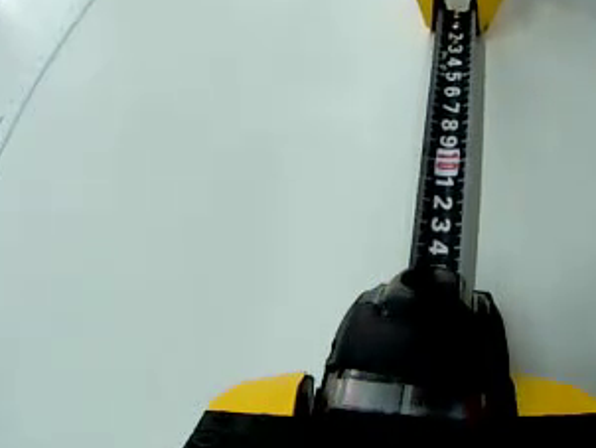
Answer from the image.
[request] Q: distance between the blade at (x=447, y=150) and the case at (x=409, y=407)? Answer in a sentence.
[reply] The vector from the blade at (x=447, y=150) to the case at (x=409, y=407) has a length of 5.4 inches.
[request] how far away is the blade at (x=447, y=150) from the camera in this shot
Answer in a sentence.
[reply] The range from the camera to the blade at (x=447, y=150) is 7.2 inches.
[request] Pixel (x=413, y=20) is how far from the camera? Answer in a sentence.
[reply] The camera sees pixel (x=413, y=20) at a depth of 9.1 inches.
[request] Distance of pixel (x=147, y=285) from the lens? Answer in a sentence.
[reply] Pixel (x=147, y=285) lies at roughly 8.5 inches from the camera.
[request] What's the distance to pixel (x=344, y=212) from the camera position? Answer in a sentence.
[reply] In this image, the depth of pixel (x=344, y=212) is roughly 7.6 inches.
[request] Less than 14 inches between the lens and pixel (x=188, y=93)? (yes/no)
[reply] Yes.
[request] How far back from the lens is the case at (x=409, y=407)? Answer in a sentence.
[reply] Measured from the camera, the case at (x=409, y=407) is 3.0 inches away.
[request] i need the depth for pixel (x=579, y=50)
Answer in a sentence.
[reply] The range from the camera to pixel (x=579, y=50) is 7.3 inches.
